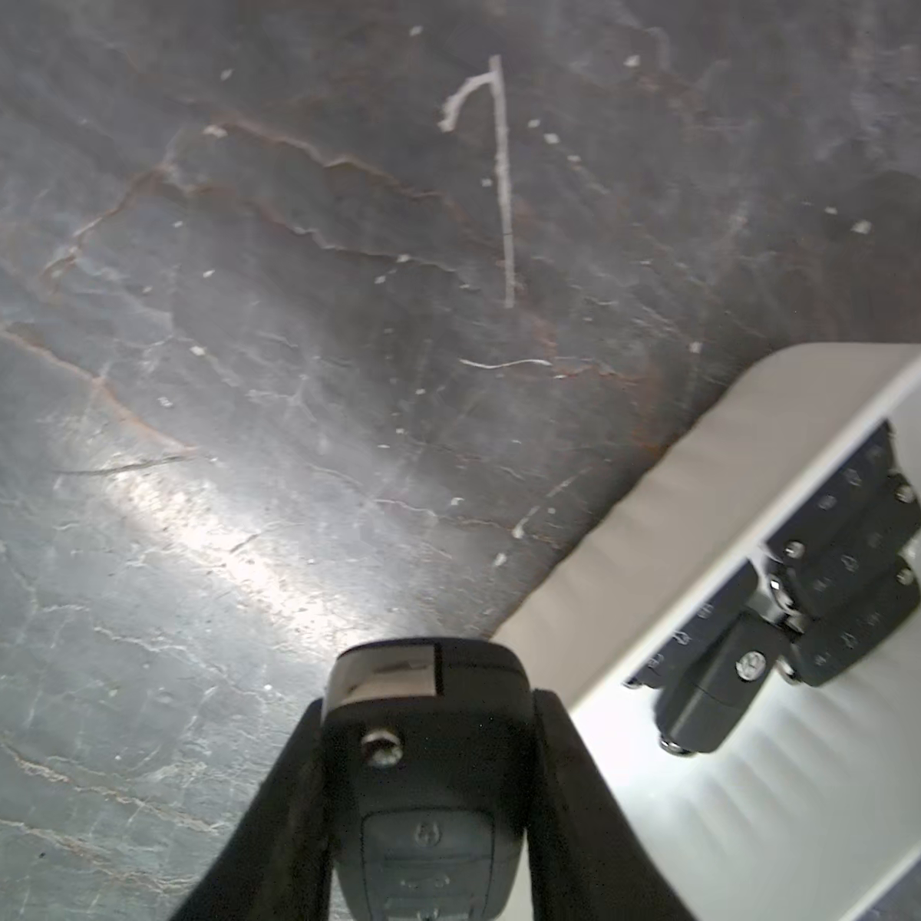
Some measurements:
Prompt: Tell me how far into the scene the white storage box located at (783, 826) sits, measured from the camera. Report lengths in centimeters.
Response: Looks like 21.9 cm.

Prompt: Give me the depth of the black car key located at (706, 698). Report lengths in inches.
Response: Looks like 8.4 in.

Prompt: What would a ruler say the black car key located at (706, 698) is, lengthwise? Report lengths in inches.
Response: Roughly 2.6 in.

